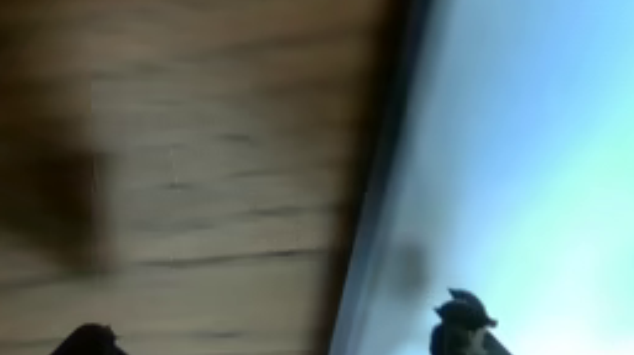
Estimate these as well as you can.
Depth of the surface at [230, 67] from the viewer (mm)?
91 millimetres

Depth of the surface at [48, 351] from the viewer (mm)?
111 millimetres

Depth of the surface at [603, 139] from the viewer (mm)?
104 millimetres

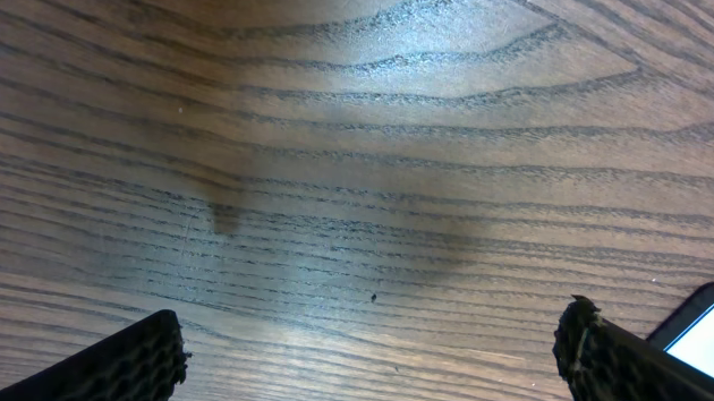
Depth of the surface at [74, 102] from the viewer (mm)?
94 millimetres

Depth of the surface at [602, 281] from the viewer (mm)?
148 millimetres

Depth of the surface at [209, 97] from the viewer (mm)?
98 millimetres

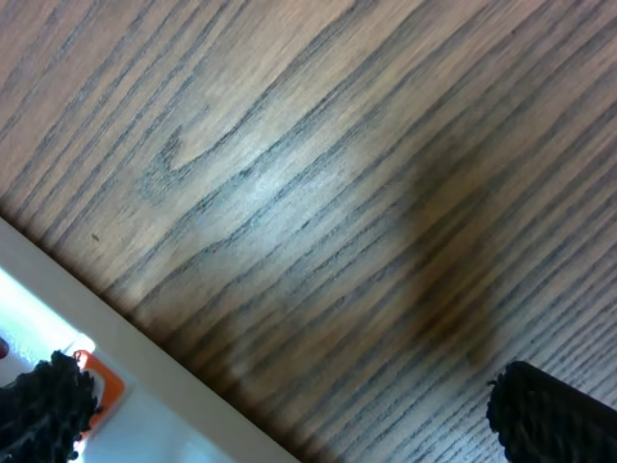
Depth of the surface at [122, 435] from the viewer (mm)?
100 millimetres

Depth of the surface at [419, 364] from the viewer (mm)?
113 millimetres

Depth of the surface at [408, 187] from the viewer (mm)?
108 millimetres

